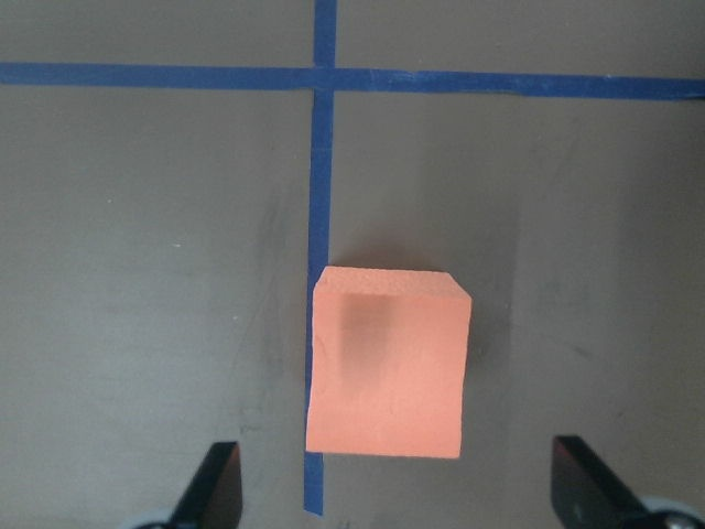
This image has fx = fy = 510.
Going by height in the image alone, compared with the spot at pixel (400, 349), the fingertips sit lower.
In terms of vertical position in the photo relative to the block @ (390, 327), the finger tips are further down.
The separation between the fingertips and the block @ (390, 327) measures 5 centimetres.
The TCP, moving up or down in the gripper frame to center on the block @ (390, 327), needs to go 3 centimetres up.
